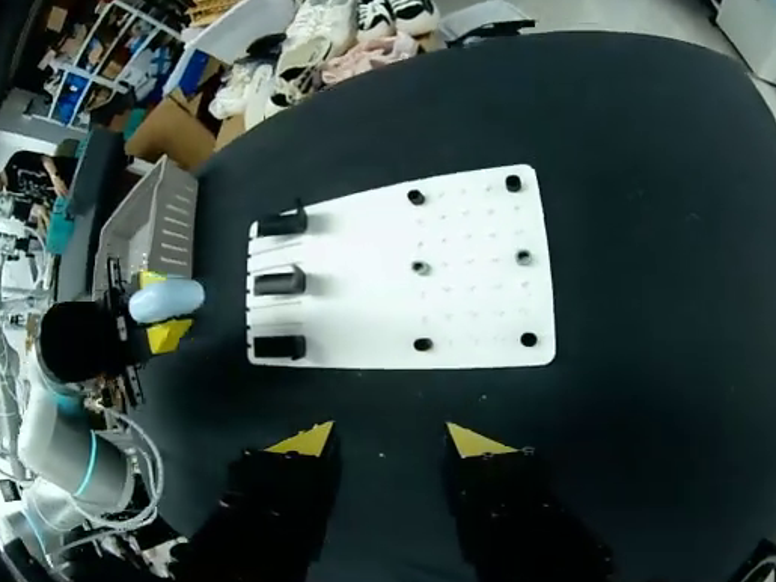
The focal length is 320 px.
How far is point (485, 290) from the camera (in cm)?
23.1
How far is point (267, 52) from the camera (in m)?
0.642
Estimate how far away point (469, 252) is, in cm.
23.7
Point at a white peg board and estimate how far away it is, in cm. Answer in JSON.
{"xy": [362, 312], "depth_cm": 27.0}
